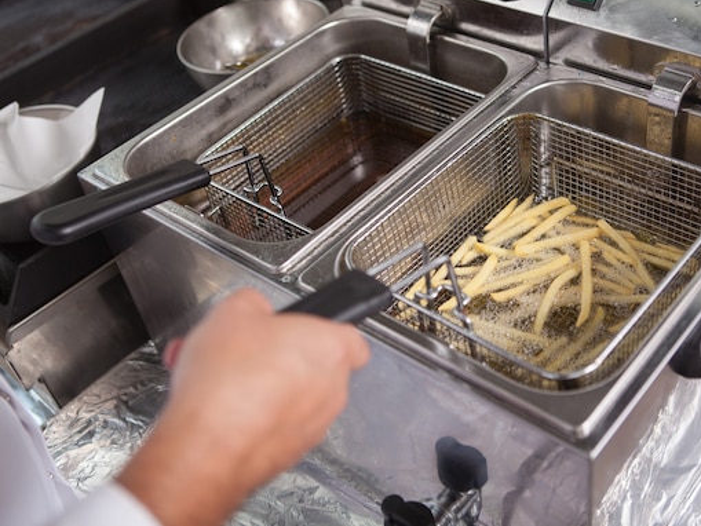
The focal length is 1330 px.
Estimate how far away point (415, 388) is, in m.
0.782
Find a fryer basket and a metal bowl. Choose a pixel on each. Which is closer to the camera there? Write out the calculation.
Fryer basket: pixel (548, 176), depth ≈ 95.4 cm
Metal bowl: pixel (244, 33), depth ≈ 114.6 cm
Depths: 95.4 < 114.6
Closer: fryer basket
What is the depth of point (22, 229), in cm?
94.2
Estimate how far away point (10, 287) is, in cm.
95.1
